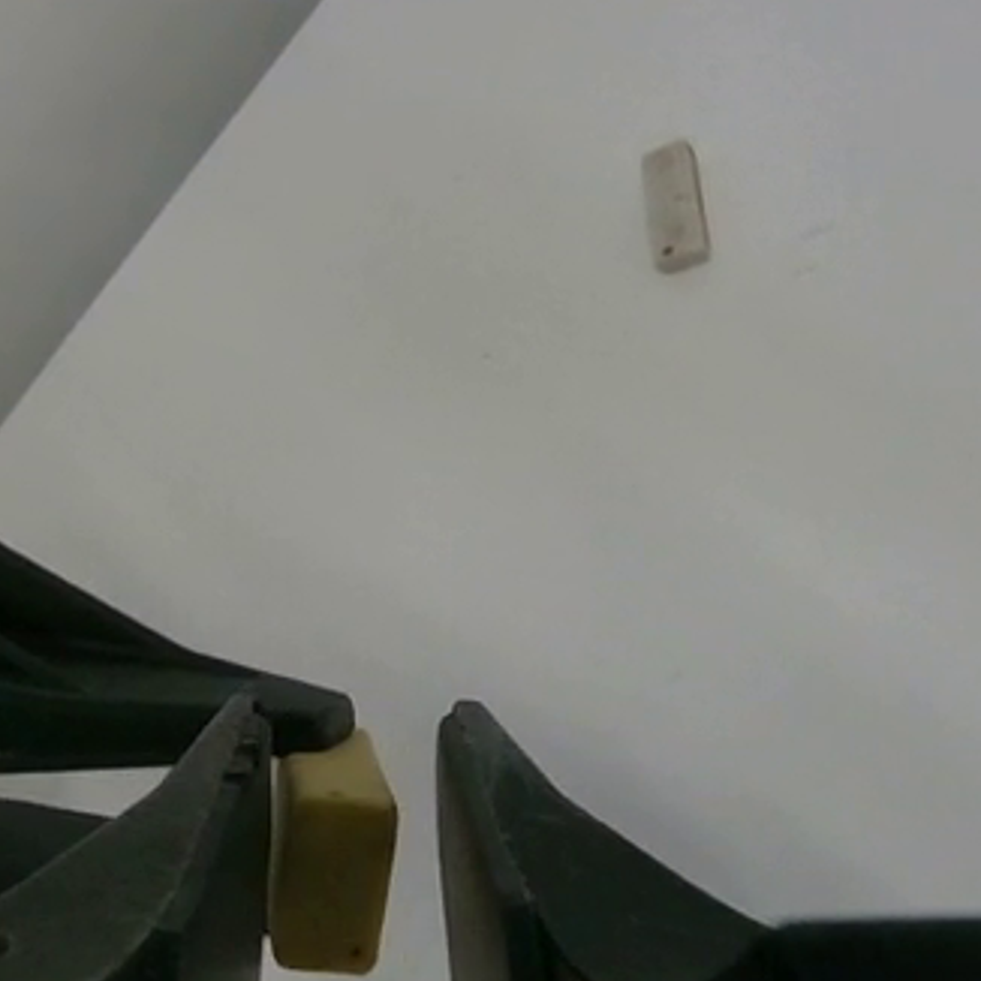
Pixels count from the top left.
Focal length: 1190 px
Q1. What depth does the camera see the small beige block at x=332, y=865 at?
A1. Roughly 14.1 centimeters.

